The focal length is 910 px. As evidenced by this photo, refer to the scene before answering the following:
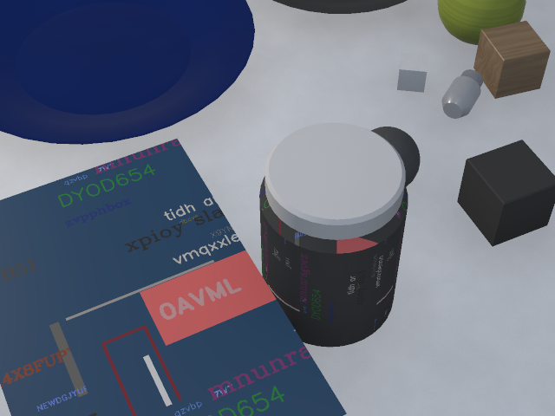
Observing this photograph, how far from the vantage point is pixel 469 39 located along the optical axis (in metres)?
0.672

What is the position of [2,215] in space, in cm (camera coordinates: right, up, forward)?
(-16.3, -0.4, 53.7)

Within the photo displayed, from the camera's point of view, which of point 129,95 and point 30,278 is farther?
point 129,95

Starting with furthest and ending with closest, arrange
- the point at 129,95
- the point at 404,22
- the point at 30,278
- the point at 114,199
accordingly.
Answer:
the point at 404,22, the point at 129,95, the point at 114,199, the point at 30,278

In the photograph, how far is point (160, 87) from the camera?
25.92 inches

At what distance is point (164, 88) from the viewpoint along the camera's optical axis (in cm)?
65.7

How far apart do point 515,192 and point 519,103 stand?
0.437ft

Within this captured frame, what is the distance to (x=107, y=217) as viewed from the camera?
53.6 cm

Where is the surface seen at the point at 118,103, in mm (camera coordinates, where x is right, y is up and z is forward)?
(-113, 74, 647)

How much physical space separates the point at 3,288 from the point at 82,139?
0.439ft

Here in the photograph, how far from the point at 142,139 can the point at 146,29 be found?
4.60 inches

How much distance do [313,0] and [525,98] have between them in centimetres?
18.7

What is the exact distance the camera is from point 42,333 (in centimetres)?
48.3

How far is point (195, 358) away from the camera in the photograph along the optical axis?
472 mm

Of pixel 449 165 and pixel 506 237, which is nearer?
pixel 506 237

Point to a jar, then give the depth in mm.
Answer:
(333,230), 438 mm

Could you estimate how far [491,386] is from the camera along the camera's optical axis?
0.500 metres

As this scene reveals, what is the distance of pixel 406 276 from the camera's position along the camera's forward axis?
1.805ft
